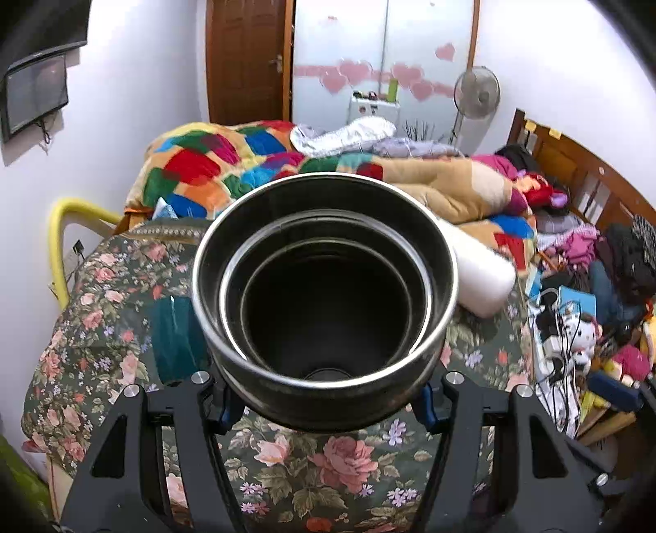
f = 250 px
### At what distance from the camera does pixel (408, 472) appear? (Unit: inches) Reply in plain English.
In camera coordinates, pixel (408, 472) has a depth of 6.8 in.

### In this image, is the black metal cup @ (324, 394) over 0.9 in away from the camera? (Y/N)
Y

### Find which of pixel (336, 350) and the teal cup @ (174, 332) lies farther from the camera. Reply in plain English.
Between pixel (336, 350) and the teal cup @ (174, 332), the object deeper in the scene is the teal cup @ (174, 332).

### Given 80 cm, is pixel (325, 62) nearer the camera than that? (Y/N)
N

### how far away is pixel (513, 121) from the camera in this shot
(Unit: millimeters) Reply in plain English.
The estimated depth of pixel (513, 121) from the camera is 1083 mm.

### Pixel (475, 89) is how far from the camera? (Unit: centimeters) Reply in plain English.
Seen from the camera, pixel (475, 89) lies at a depth of 117.0 cm.

